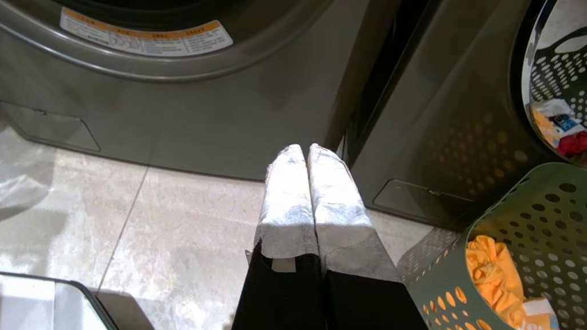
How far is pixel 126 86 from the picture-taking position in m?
0.551

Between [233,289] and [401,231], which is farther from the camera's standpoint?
[401,231]

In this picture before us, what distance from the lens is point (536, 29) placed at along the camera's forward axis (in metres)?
0.376

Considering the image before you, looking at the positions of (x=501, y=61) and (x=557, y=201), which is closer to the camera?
(x=501, y=61)

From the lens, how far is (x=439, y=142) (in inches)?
22.25

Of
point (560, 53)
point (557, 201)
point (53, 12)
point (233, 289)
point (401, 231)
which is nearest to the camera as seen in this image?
point (560, 53)

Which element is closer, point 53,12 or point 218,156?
point 53,12

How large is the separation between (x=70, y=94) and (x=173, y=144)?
7.36 inches

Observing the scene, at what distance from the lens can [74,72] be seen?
21.11 inches

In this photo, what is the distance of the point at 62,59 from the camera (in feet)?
1.695

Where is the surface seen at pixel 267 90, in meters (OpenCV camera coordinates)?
(-0.040, -0.107, 0.541)

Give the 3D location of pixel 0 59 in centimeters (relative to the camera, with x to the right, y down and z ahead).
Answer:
(-44.8, -16.0, 54.1)

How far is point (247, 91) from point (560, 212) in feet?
1.682

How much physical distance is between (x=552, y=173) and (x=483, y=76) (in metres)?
0.207

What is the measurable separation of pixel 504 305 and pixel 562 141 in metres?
0.282

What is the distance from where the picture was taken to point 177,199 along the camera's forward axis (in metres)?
0.754

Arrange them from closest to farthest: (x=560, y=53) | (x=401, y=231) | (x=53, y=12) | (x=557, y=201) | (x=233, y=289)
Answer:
(x=560, y=53), (x=53, y=12), (x=557, y=201), (x=233, y=289), (x=401, y=231)

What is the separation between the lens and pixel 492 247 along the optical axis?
69.1cm

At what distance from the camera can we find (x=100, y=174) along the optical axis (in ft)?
2.482

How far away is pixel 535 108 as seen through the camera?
1.505 feet

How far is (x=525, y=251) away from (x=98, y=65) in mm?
761

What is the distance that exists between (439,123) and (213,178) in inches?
18.38

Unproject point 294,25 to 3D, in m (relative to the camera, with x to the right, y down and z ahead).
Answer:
(-0.001, -0.168, 0.451)
